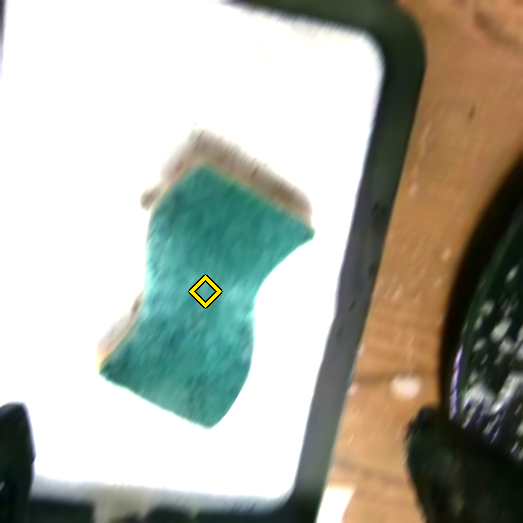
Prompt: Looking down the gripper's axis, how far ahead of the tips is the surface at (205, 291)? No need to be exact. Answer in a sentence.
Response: The axial distance from the jaws to the surface at (205, 291) is 5 inches.

